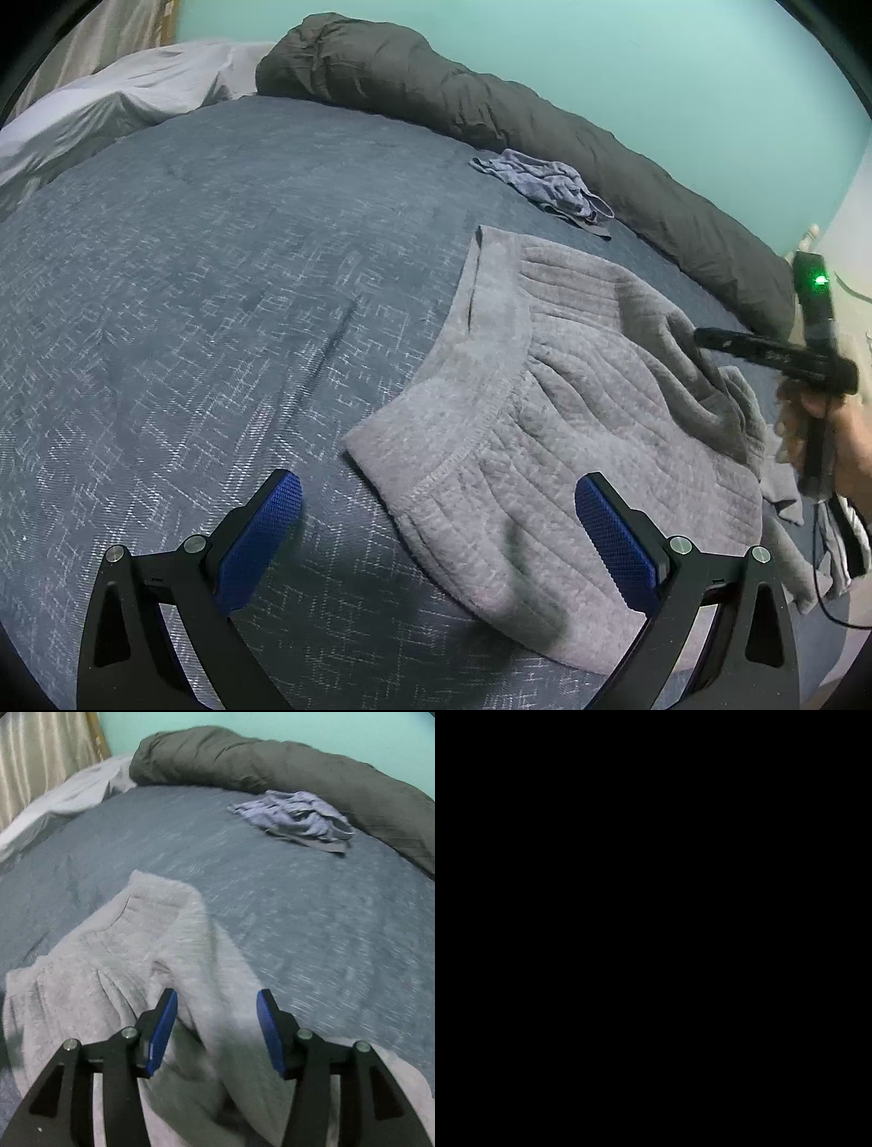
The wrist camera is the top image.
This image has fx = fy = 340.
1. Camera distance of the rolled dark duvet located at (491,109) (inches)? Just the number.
21.8
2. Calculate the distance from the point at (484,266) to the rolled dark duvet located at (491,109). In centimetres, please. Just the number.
54.8
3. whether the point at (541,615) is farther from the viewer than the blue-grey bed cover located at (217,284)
no
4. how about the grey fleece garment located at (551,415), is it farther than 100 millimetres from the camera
yes
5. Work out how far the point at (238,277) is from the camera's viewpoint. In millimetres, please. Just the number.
203
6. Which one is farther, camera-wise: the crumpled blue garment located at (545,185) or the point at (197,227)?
crumpled blue garment located at (545,185)
